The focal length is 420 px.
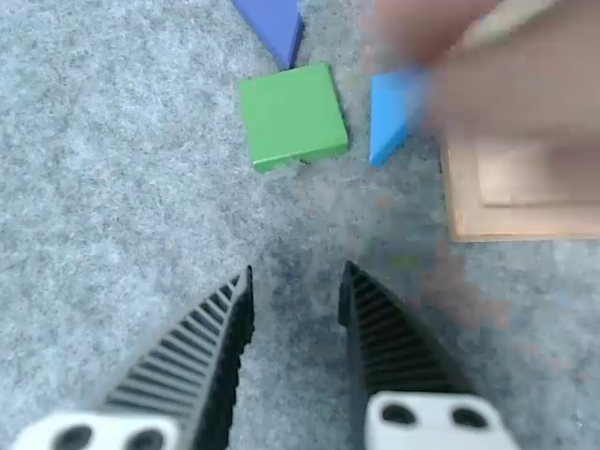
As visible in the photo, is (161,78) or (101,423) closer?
(101,423)

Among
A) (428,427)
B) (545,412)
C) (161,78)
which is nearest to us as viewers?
(428,427)

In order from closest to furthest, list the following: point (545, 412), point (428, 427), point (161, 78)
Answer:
point (428, 427) → point (545, 412) → point (161, 78)

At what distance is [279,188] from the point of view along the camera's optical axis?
15.9 centimetres

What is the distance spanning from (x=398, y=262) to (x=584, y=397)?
72 mm

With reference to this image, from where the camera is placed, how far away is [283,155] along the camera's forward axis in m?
0.151

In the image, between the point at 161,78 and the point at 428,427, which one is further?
the point at 161,78

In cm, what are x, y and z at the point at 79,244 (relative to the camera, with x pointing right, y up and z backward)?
(-8.4, -0.7, -16.2)

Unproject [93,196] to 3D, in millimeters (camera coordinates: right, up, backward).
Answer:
(-80, 11, -166)

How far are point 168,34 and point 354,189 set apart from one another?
4.07 inches

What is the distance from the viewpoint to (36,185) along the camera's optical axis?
168mm

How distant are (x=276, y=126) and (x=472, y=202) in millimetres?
74

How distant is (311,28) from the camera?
0.171 m

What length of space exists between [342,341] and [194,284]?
57mm

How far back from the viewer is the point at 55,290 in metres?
0.159

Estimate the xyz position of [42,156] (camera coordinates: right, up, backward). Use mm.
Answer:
(-103, 28, -171)

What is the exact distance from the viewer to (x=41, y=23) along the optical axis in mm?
184

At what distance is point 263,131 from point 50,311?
0.338 feet

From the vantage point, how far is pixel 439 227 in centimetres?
15.1

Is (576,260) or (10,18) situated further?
(10,18)

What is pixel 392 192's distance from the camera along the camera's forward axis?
0.155 meters

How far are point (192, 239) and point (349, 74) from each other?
8.8 centimetres

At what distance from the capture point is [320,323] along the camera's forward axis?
5.80 inches
